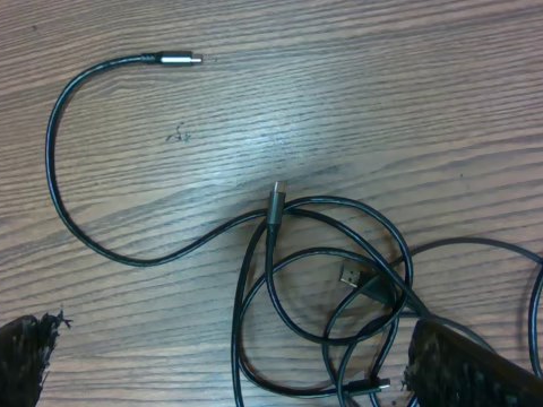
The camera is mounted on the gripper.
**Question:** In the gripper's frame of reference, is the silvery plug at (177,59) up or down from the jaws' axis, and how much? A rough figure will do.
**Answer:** up by 0.06 metres

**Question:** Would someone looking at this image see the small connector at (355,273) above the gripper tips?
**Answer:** yes

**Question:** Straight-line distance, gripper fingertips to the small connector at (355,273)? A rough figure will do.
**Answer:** approx. 0.19 metres

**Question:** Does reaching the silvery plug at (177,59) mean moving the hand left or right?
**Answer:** left

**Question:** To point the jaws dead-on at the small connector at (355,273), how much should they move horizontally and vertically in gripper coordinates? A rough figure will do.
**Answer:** right by 0.09 metres; down by 0.09 metres

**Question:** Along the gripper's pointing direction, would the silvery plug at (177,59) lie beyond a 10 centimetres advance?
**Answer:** yes

